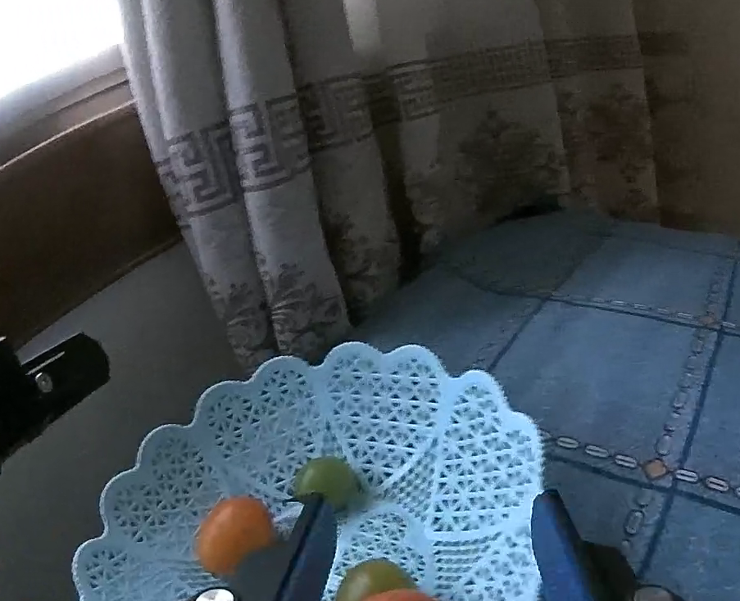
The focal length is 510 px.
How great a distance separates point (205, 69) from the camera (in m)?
0.26

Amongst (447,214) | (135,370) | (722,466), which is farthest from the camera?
(447,214)

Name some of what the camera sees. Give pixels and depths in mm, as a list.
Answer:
- curtain (292, 106): 291 mm
- pale blue lattice basket (462, 425): 225 mm

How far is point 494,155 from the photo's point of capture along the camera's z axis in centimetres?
53.3

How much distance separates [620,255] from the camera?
0.38 meters

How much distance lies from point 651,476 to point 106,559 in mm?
265

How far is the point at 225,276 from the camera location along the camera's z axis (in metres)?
0.31

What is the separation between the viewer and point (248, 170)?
0.28m

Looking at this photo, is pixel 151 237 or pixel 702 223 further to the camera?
pixel 702 223

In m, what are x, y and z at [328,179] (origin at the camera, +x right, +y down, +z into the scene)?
(-0.030, -0.084, 0.345)

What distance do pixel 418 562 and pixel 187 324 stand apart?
0.26 m

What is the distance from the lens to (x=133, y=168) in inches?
13.01

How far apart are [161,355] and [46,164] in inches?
6.65

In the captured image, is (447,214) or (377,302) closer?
(377,302)

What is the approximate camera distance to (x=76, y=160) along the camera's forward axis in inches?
11.82

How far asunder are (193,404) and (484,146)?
39.3 cm

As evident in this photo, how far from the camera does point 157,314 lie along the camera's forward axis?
14.08 inches

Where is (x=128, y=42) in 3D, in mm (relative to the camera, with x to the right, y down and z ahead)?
(-151, -162, 257)
